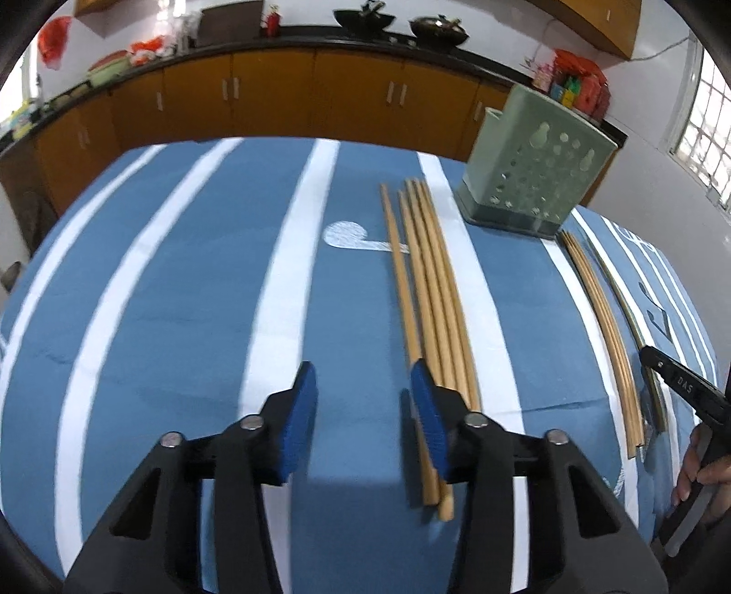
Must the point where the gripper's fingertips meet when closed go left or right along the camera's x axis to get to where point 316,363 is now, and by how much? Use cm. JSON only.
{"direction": "left", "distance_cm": 2.5}

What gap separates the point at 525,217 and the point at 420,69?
1.143 m

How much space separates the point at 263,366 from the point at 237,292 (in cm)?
5.4

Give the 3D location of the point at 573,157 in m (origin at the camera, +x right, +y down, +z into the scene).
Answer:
(0.191, -0.127, 0.182)

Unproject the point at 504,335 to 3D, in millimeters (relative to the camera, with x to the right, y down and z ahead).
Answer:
(96, 26, 176)

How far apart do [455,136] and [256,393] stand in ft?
4.785

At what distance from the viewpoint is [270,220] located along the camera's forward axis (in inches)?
8.30

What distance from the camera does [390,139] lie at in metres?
1.216

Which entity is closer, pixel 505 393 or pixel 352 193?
pixel 505 393

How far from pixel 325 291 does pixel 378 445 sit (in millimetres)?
97

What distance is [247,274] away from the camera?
17.4 cm

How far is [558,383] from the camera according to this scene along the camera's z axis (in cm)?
15.7

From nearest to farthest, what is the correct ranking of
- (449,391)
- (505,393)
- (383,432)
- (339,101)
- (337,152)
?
(449,391) → (383,432) → (505,393) → (337,152) → (339,101)

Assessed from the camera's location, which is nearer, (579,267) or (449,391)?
(449,391)

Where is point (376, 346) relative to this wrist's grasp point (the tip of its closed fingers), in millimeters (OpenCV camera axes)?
(7, -7, 26)

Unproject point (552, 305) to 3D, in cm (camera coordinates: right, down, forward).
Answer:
(16.1, 0.8, 20.2)

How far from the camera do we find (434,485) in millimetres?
108

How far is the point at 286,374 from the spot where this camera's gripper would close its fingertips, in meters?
0.041

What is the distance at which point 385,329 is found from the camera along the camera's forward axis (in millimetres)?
165

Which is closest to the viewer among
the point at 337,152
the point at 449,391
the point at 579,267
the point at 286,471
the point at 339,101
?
the point at 286,471

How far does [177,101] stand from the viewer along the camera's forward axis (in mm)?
879

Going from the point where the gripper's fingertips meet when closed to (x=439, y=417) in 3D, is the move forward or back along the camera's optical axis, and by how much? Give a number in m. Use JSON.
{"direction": "back", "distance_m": 0.050}

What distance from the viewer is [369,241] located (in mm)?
211

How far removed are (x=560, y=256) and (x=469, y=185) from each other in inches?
5.13

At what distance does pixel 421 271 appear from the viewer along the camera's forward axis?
193 millimetres

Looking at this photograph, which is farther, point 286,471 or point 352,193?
point 352,193

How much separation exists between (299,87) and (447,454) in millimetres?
1353
